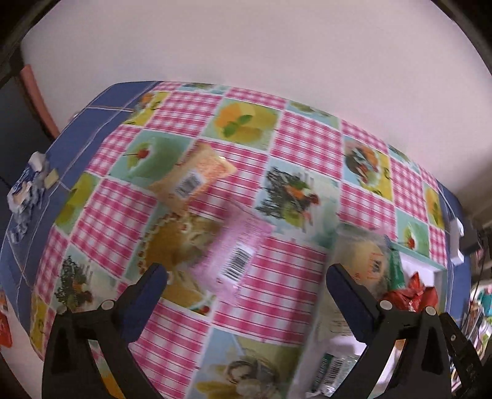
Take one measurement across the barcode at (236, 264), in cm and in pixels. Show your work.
Actual span ≈ 3.2 cm
Edge pixels: (229, 278), (245, 250)
Span in pixels = √((245 - 229)² + (278 - 250)²) = 32 px
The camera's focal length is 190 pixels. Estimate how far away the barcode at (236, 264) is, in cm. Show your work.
Depth = focal length · actual span / span in pixels = 190 · 3.2 / 32 = 19.0 cm
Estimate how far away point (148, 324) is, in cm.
17.2
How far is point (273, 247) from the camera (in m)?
0.226
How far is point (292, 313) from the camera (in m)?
0.192
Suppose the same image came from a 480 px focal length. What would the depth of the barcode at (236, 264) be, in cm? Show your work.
Depth = focal length · actual span / span in pixels = 480 · 3.2 / 32 = 48.0 cm
